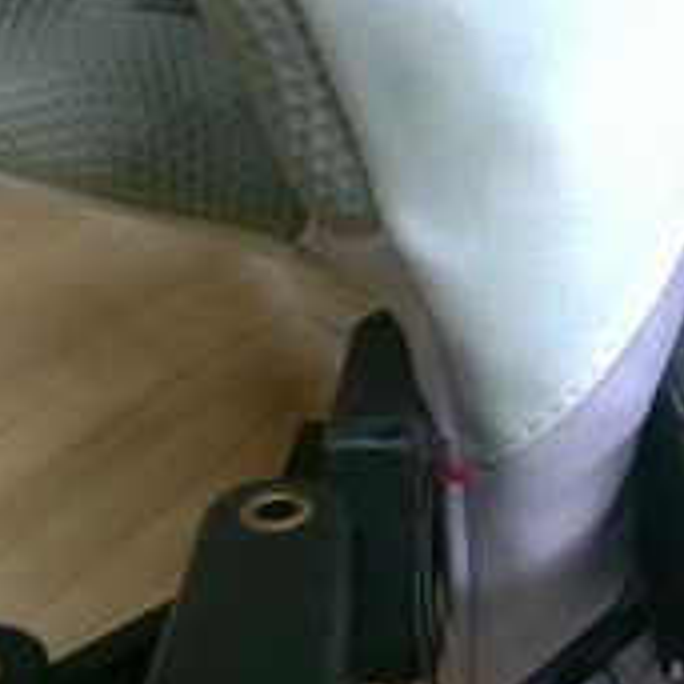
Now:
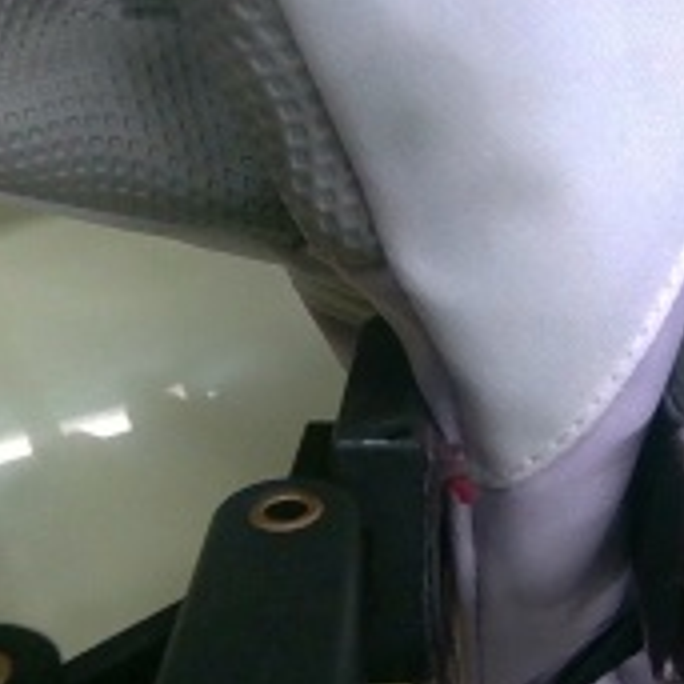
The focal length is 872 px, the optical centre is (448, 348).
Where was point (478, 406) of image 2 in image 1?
moved
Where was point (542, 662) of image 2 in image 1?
moved
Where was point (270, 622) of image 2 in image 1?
on the gripper
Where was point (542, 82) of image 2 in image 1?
moved
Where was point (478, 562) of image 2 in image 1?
moved
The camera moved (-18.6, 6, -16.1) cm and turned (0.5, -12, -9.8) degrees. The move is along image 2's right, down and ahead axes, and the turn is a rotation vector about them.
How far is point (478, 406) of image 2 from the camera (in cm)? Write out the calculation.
Same point in image 1: it moved, so can't triangulate
Estimated depth: about 7.3 cm
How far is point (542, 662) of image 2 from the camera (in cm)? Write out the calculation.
Same point in image 1: it moved, so can't triangulate
Estimated depth: about 9.1 cm
